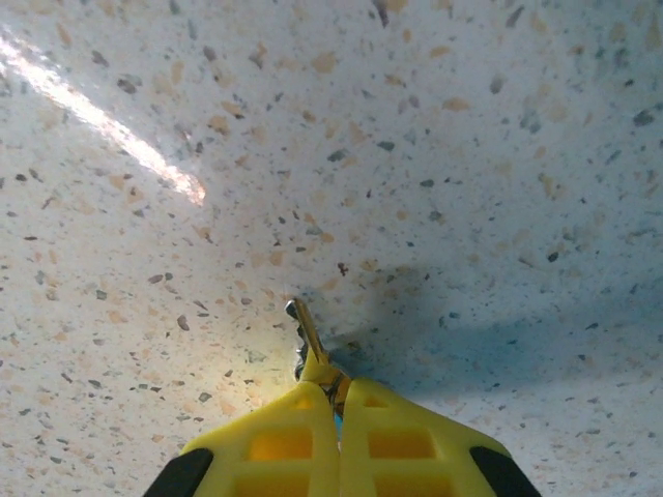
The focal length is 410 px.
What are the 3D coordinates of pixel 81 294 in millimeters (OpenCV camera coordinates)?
(-51, 9, 82)

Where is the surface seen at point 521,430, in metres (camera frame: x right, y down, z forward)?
(0.049, 0.046, 0.105)

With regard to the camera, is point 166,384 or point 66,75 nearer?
point 66,75

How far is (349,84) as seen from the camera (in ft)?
0.204

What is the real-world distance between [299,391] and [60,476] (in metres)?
0.083

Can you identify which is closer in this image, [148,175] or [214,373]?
[148,175]

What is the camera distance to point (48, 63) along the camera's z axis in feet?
0.198

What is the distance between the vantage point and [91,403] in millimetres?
98

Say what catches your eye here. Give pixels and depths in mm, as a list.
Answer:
- key (308, 333): 85 mm

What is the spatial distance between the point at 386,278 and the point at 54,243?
2.51 inches

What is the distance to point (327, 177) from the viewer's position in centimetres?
7.0

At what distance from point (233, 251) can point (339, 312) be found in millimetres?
25

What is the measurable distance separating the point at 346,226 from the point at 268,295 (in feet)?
0.072

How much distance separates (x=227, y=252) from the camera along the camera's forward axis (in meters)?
0.077

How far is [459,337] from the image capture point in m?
0.088

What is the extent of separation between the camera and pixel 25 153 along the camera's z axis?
67mm

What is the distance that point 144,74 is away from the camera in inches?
2.41
